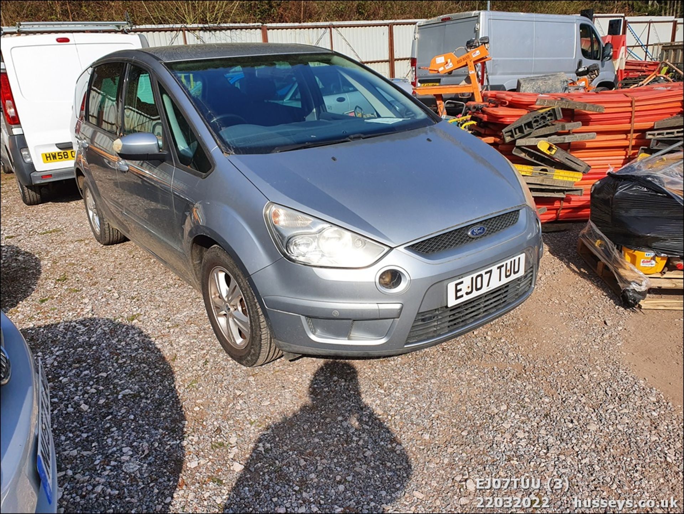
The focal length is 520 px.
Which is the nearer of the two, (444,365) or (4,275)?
(444,365)

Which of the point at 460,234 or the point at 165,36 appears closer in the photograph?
the point at 460,234

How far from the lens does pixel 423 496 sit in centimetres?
211

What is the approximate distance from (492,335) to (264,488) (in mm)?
1637

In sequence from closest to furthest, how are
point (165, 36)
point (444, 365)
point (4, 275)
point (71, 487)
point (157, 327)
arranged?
point (71, 487) < point (444, 365) < point (157, 327) < point (4, 275) < point (165, 36)

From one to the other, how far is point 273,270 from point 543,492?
1.47 metres

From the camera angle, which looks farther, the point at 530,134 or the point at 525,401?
the point at 530,134

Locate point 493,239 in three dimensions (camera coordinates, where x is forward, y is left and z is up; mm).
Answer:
(2596, -751, 88)

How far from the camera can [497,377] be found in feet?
9.11

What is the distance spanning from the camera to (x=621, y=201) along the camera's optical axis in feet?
11.2

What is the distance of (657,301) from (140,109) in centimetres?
356

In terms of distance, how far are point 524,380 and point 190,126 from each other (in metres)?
2.29

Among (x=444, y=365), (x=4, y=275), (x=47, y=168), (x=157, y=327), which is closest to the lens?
(x=444, y=365)

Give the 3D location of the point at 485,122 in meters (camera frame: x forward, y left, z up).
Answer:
(5.68, -1.56, 1.46)

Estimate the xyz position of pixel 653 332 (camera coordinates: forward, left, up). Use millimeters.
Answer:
(3086, -1833, -443)

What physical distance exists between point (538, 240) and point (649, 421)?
1008 mm

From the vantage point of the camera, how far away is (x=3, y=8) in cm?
1437

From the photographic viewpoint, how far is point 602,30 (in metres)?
19.6

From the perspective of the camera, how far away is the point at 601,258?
12.0 ft

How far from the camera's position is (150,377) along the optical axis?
9.76 feet

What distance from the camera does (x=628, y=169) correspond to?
139 inches

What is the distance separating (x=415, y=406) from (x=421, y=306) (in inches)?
21.5

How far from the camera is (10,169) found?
26.8 feet
